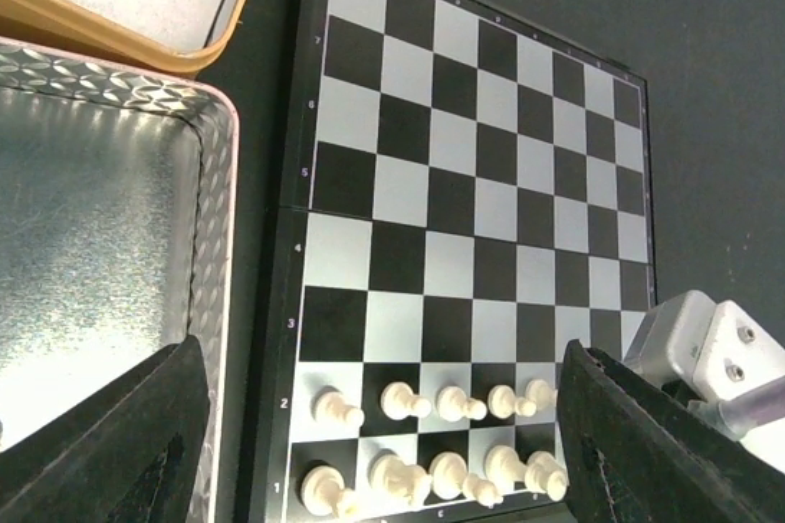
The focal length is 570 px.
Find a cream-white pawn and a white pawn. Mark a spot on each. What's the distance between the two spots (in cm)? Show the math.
Cream-white pawn: at (324, 493), depth ≈ 22.0 cm
White pawn: at (400, 401), depth ≈ 24.9 cm
Difference across the image ≈ 4.0 cm
Depth difference = 24.9 - 22.0 = 2.9 cm
Distance = √(difference across the image² + depth difference²) = √(4.0² + 2.9²) = 4.9 cm
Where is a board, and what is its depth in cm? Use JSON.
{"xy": [463, 214], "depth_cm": 29.5}
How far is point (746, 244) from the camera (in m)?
0.496
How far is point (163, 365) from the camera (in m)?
0.080
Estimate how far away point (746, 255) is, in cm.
49.3
